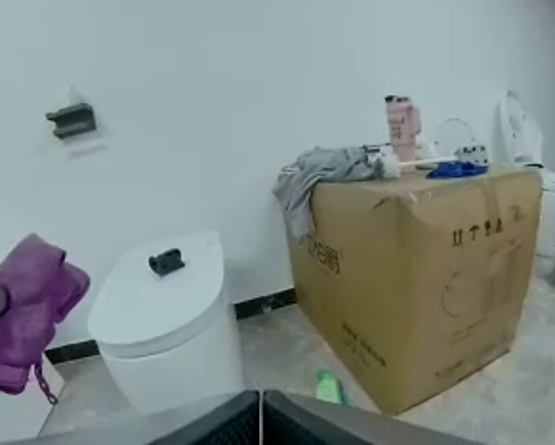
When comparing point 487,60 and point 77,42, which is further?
point 487,60

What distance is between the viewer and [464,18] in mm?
1391

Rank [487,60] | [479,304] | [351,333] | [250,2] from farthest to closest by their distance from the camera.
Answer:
[487,60] → [250,2] → [351,333] → [479,304]

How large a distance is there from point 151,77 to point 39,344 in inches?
45.87

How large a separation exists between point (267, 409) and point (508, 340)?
110.9cm

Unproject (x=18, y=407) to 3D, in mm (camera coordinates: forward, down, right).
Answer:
(674, 632, -927)

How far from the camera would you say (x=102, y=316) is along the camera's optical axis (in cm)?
59.3

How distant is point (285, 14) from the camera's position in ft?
3.777

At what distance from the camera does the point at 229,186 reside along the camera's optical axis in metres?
1.230

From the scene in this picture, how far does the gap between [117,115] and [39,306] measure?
1100 millimetres

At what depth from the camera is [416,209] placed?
56.3 cm

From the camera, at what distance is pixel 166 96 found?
109.3 centimetres

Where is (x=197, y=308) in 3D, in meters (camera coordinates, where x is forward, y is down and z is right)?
(0.584, 0.182, -0.172)

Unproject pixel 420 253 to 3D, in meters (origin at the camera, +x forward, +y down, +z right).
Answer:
(0.584, 0.060, 0.307)

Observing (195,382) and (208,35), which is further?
(208,35)

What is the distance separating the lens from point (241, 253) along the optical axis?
4.268 feet

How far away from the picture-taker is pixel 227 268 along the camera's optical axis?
129.8 centimetres

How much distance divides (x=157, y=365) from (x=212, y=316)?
6.31 inches

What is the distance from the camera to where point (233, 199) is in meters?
1.244

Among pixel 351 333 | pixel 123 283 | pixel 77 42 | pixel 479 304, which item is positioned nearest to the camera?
pixel 479 304

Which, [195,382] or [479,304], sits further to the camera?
[479,304]

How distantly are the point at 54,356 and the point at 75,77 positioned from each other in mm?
1304

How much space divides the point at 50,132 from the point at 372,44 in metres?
1.484
